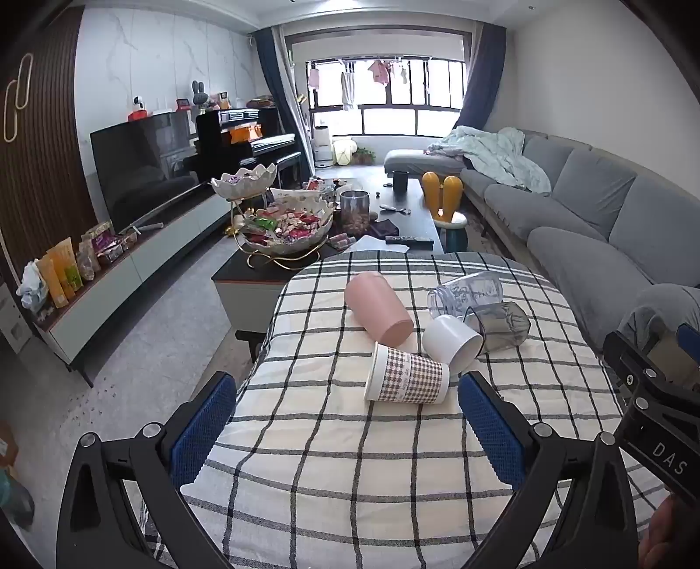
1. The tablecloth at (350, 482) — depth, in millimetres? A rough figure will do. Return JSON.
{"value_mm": 237}
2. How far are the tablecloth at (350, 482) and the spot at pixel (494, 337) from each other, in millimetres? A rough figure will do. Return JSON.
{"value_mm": 297}
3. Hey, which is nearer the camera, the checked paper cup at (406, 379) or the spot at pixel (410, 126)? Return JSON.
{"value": "checked paper cup at (406, 379)"}
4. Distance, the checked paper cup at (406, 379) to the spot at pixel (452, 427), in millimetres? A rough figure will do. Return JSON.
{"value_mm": 90}
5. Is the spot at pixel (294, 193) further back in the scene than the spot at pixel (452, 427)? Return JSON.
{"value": true}
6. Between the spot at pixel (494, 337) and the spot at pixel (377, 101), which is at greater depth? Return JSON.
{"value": "spot at pixel (377, 101)"}
